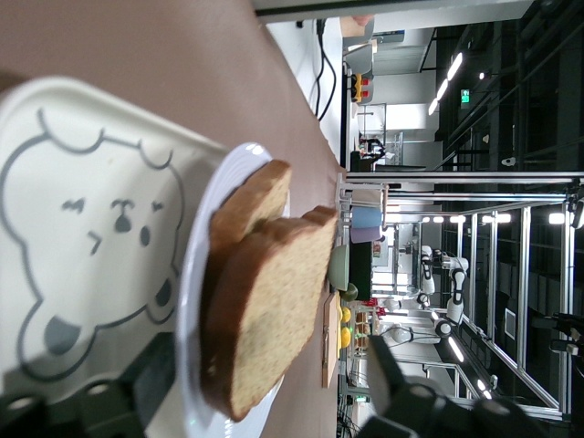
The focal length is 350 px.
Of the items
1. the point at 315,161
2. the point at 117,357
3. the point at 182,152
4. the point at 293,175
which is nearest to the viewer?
the point at 117,357

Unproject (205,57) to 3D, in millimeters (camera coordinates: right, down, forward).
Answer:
(-65, -120, 255)

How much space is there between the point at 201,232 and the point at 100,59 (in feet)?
0.29

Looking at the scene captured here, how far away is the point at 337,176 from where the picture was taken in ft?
4.02

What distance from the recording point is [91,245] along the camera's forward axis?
0.494ft

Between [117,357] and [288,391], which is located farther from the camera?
[288,391]

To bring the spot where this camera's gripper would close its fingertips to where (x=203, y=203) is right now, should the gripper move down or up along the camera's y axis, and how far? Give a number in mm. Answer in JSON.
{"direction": "up", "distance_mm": 72}

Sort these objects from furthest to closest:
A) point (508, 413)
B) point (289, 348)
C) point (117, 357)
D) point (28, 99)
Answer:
1. point (289, 348)
2. point (117, 357)
3. point (28, 99)
4. point (508, 413)

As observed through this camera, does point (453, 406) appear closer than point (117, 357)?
Yes

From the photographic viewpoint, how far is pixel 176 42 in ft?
0.71

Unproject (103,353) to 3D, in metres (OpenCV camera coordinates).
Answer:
(-0.087, 0.059, 0.159)

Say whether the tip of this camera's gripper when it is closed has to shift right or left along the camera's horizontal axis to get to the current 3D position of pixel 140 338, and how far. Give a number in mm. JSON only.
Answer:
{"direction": "left", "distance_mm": 71}

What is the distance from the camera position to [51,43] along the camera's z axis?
132mm

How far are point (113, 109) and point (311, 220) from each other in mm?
142

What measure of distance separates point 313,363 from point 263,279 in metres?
0.69

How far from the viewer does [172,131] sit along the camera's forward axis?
0.653 ft

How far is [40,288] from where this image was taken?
4.99 inches

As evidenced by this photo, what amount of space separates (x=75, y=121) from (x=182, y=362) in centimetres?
11.1

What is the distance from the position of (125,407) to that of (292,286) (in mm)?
131

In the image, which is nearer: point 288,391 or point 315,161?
point 288,391

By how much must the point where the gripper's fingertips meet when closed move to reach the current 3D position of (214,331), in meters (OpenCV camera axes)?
(-0.029, -0.010, 0.007)

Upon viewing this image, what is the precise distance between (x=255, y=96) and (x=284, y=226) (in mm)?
205

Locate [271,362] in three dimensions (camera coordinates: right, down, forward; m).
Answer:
(-0.015, 0.086, 0.218)

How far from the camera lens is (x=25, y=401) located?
0.326 ft

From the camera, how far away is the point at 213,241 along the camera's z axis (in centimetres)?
18.9

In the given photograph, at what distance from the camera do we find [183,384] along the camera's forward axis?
159mm

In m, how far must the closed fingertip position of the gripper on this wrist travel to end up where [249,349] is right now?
0.02
